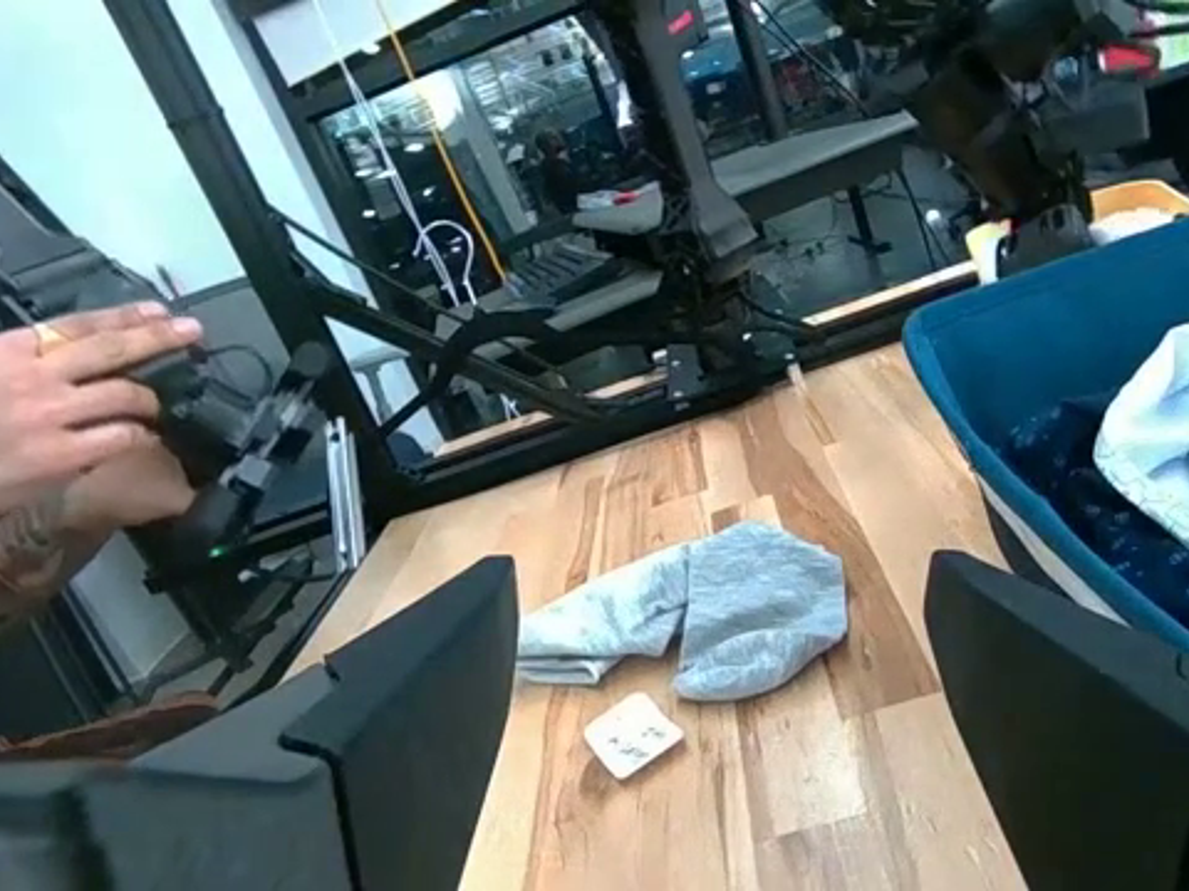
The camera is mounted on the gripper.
- Need the cloth at (x=739, y=585)'s length. [centimetres]
- 16.9 cm
